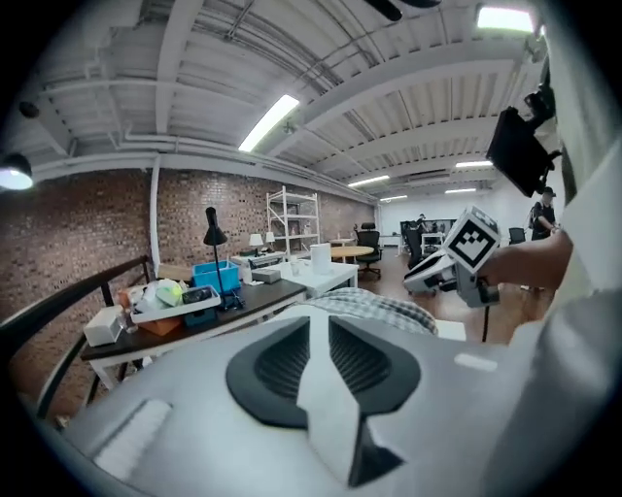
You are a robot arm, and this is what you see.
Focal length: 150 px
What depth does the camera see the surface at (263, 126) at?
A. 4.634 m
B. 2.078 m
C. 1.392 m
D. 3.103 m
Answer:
C
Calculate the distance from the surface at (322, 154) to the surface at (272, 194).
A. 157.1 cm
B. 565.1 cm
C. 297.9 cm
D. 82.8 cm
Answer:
A
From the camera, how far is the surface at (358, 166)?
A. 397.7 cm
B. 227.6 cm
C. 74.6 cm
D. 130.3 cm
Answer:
A
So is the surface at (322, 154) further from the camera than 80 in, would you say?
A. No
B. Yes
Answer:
B
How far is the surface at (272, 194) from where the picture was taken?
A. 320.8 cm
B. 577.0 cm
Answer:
A
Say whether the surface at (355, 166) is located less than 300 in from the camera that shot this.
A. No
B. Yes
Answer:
B
